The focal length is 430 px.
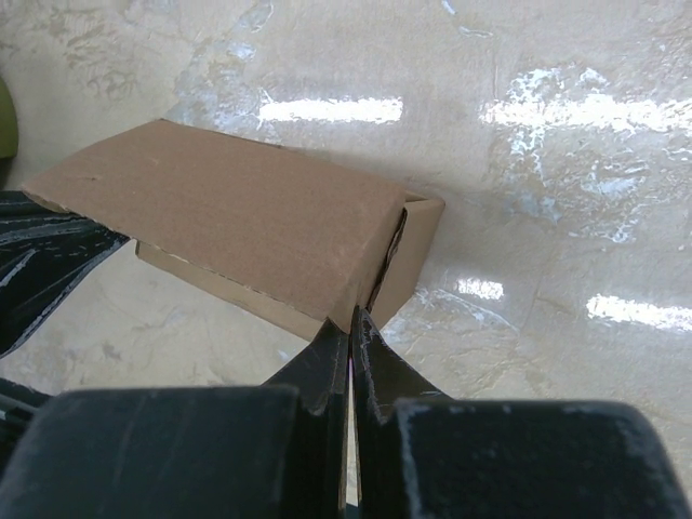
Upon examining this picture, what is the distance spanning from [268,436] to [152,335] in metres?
0.361

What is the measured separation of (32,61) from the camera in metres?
0.335

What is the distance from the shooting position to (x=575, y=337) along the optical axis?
22.6 centimetres

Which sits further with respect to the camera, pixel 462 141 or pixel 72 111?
pixel 72 111

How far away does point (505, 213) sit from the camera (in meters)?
0.226

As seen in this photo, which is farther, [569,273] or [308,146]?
[308,146]

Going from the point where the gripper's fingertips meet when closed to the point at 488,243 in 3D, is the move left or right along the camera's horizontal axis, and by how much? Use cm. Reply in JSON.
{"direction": "right", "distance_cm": 7.5}

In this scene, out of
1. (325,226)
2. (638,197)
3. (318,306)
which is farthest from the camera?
(638,197)

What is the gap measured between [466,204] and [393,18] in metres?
0.107

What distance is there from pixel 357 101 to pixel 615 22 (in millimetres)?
129

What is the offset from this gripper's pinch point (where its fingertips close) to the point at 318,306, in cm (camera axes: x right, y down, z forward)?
(-0.8, -0.7, -3.4)

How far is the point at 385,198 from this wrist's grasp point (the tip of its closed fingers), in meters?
0.044

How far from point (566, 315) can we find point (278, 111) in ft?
0.672

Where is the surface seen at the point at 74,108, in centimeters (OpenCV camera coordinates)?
(-22.0, -12.4, 33.0)

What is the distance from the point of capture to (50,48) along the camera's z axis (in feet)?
1.068

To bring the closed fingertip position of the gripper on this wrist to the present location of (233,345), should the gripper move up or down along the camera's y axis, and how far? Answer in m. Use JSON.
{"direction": "down", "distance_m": 0.042}

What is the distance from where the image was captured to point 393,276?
0.581ft

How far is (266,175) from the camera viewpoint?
16.0 centimetres

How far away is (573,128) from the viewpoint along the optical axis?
205 millimetres

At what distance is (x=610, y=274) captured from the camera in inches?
8.39

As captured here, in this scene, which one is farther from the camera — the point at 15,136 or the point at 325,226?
the point at 15,136

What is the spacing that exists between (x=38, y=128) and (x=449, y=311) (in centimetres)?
36.3

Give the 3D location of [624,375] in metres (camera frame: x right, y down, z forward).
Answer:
(0.142, 0.058, 0.221)

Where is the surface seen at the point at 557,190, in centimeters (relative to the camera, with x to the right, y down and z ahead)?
(10.3, -3.8, 21.4)

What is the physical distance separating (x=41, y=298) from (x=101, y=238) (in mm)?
38

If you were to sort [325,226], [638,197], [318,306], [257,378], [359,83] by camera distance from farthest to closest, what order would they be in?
[257,378] → [359,83] → [638,197] → [325,226] → [318,306]

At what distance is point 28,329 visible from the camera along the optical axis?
0.572 ft
